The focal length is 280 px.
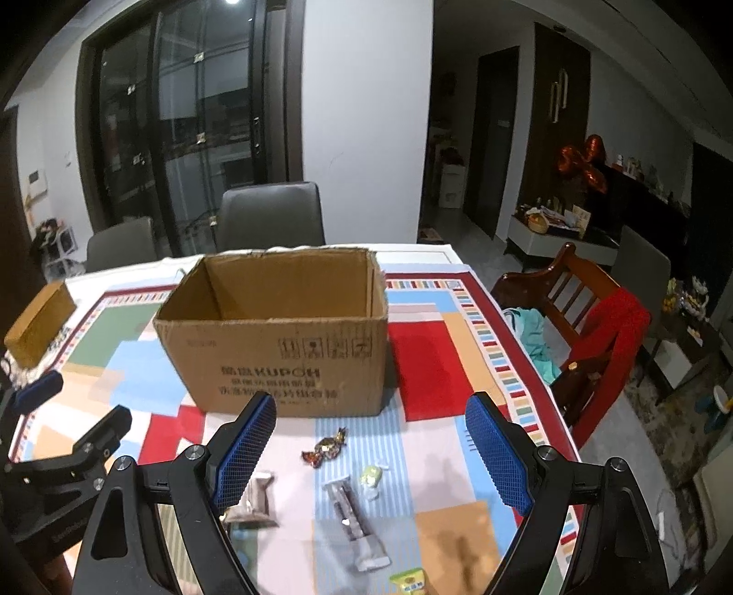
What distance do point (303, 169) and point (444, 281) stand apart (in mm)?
1020

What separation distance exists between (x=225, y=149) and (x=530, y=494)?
1.674 metres

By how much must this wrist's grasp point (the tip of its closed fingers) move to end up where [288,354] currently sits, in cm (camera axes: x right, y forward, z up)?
(-7.4, 11.5, 0.1)

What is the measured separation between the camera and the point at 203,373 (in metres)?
0.256

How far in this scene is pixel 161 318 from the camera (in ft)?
0.751

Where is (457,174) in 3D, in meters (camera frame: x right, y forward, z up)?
(1.075, 3.086, 1.747)

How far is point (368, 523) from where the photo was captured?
22.3 cm

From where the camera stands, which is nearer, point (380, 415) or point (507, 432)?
point (507, 432)

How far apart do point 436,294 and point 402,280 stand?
0.079 m

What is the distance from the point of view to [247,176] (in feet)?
4.271

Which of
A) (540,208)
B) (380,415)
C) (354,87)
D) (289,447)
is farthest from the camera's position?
(540,208)

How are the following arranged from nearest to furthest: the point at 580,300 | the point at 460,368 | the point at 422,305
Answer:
the point at 460,368 → the point at 422,305 → the point at 580,300

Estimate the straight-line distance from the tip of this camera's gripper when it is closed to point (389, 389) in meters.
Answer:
0.238

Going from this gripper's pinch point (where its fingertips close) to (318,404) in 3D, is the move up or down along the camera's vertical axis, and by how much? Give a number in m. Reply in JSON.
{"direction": "down", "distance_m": 0.061}

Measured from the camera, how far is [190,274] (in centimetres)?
29.9

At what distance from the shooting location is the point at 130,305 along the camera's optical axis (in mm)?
488

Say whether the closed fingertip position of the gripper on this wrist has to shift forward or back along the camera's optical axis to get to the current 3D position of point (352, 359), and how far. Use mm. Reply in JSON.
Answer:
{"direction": "forward", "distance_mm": 124}

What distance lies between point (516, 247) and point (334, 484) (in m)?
2.511

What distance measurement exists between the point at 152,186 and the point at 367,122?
134.3cm

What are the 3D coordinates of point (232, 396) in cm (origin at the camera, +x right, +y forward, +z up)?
(-15.5, 28.0, -9.1)

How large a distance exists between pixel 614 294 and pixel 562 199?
2.221 meters

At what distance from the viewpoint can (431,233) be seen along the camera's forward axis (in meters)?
2.059

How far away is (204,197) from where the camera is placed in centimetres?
133.1

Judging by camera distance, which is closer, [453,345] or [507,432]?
[507,432]

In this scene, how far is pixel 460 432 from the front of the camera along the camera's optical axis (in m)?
0.308

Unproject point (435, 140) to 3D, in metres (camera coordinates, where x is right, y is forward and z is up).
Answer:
(0.847, 3.106, 2.280)

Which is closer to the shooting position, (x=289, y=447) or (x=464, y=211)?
(x=289, y=447)
